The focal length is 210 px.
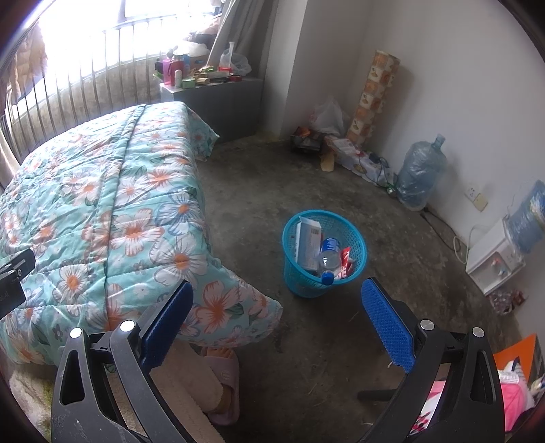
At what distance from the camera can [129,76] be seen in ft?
4.263

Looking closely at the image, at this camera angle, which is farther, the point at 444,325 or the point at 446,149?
the point at 446,149

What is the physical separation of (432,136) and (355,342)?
1264 mm

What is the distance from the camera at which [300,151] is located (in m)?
1.233

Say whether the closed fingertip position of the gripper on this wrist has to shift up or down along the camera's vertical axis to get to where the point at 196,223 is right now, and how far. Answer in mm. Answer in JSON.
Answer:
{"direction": "up", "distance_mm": 38}

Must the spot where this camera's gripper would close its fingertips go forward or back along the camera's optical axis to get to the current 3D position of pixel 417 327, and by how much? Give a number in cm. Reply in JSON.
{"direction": "back", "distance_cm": 6.7}

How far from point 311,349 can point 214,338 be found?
0.471 meters

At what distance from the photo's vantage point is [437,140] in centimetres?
87.5

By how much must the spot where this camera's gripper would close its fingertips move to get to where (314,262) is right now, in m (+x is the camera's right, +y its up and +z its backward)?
(0.097, -0.069, -0.434)

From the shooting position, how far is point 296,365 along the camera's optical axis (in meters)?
0.539

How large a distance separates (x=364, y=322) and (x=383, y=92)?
4.130 feet

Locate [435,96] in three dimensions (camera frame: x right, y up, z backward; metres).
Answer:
(0.971, 0.788, -0.836)

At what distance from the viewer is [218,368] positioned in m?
0.438

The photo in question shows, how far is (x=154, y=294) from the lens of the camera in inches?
6.43

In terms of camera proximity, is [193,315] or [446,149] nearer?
[193,315]

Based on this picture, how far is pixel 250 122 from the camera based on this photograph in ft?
4.071

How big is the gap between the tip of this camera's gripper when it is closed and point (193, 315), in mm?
121

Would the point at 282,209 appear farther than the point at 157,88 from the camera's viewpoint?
No

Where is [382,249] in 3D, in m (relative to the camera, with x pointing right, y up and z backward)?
(0.475, -0.117, -0.874)

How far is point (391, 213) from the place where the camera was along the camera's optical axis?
105.1cm

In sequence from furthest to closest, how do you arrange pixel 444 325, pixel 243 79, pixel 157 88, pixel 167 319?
pixel 157 88
pixel 243 79
pixel 444 325
pixel 167 319

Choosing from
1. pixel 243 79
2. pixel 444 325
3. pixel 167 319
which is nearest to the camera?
pixel 167 319

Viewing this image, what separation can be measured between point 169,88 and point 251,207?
812 mm

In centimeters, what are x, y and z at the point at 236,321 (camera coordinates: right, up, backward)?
(-5.7, -13.2, -26.0)

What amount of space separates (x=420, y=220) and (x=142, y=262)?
1.337 metres

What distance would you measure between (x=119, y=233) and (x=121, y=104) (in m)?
2.308

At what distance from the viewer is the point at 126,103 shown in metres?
1.487
